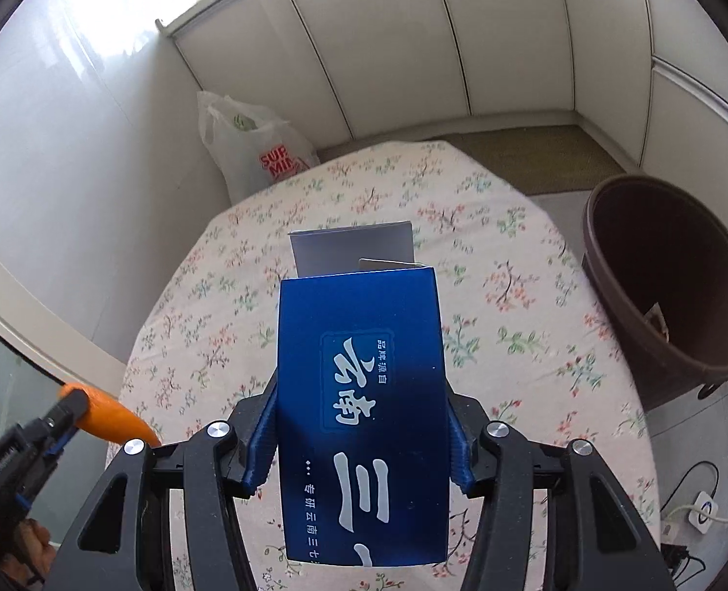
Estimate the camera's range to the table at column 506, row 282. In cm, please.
25.0
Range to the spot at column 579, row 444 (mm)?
62
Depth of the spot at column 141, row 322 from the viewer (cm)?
51.5
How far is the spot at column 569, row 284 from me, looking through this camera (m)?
0.226
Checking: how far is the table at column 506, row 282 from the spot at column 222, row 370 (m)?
0.300
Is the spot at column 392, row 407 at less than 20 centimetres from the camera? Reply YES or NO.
YES
